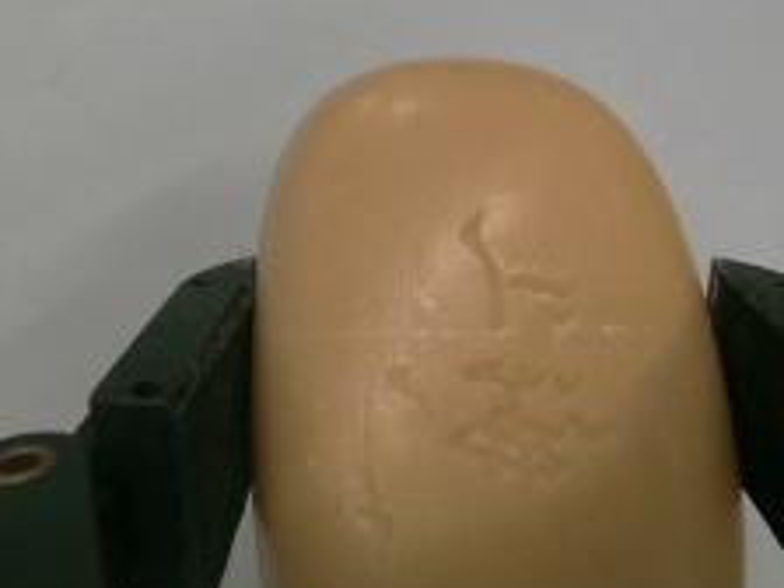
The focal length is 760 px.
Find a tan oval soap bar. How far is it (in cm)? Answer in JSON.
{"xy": [502, 488], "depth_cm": 7.6}
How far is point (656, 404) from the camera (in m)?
0.081
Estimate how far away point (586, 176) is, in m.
0.094
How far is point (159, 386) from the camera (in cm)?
7.0
